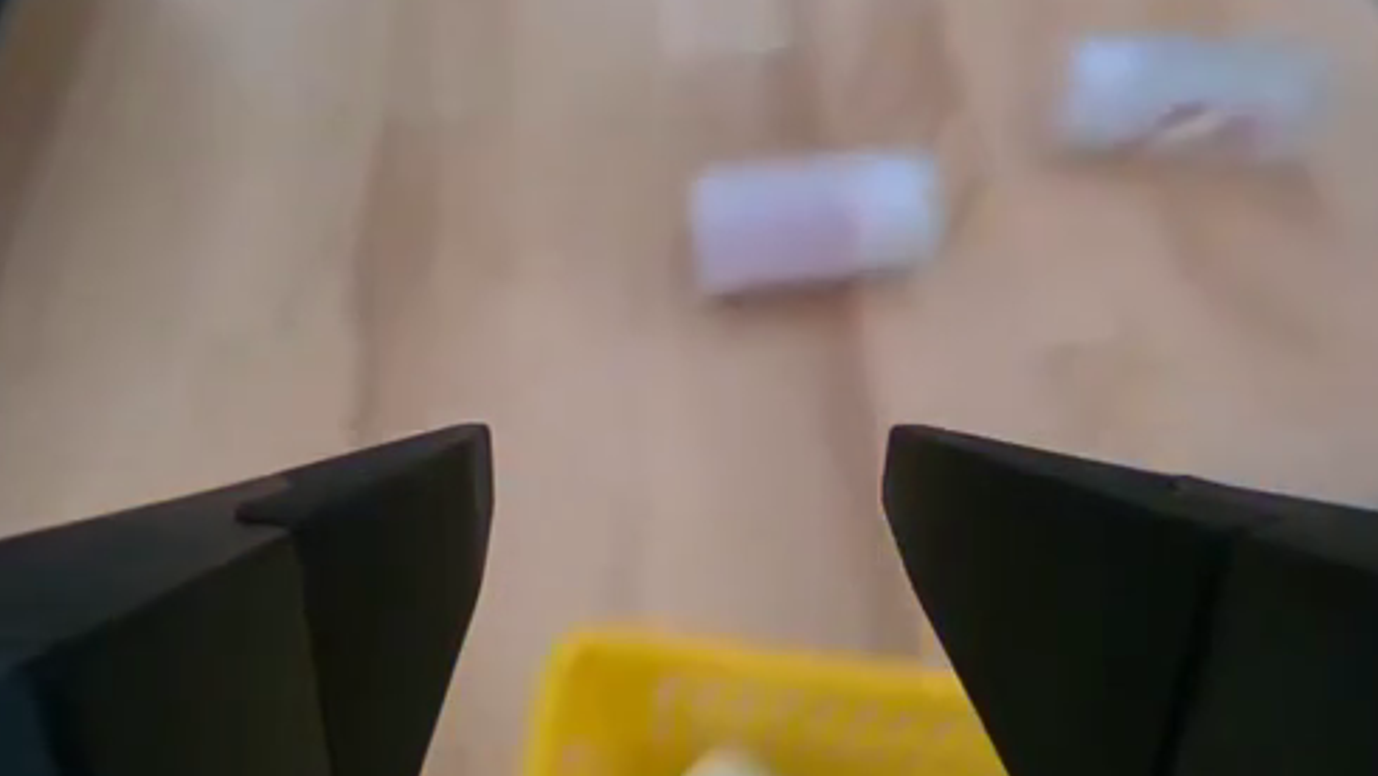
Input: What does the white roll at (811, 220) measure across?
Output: 3.3 cm
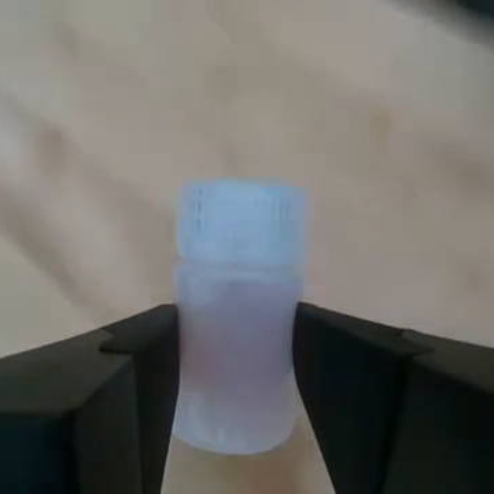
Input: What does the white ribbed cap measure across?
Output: 1.7 cm
